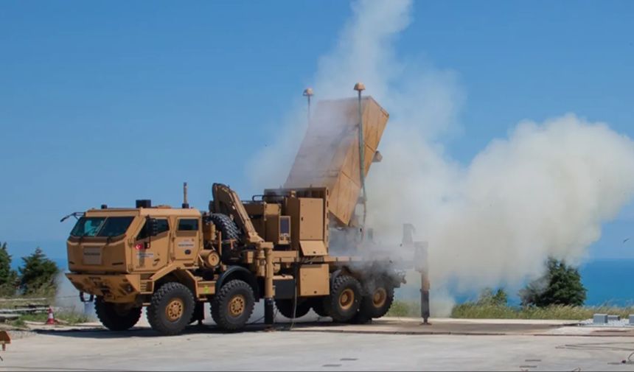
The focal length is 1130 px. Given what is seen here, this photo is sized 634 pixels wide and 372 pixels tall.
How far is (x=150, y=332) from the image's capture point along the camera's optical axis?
1127 inches

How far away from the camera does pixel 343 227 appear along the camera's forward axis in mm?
31859

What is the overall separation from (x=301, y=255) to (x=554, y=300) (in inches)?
1088

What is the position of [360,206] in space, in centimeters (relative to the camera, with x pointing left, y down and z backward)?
(-123, 59, -3225)

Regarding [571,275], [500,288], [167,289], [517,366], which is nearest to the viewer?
[517,366]

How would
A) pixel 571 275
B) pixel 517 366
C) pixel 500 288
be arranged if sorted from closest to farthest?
pixel 517 366 < pixel 500 288 < pixel 571 275

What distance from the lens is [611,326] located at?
27.1 metres

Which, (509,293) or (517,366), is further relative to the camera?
(509,293)

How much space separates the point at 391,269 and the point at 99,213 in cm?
879

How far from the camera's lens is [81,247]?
91.1ft

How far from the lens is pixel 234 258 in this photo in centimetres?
2923

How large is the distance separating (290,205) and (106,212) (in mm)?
5221

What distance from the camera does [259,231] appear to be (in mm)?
30406

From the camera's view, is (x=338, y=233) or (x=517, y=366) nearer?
(x=517, y=366)

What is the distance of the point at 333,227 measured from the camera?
104 ft

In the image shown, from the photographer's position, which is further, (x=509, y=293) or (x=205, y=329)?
(x=509, y=293)

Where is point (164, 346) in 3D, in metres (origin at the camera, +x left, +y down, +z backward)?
(3.30, 3.47, -24.33)

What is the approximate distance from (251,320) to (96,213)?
611 cm

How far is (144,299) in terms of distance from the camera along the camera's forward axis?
27.4 metres

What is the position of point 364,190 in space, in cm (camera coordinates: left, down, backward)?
(-134, 12, -3178)

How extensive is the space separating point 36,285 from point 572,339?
31.8 meters

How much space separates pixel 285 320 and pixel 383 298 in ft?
9.40

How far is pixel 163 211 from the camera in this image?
27859 mm
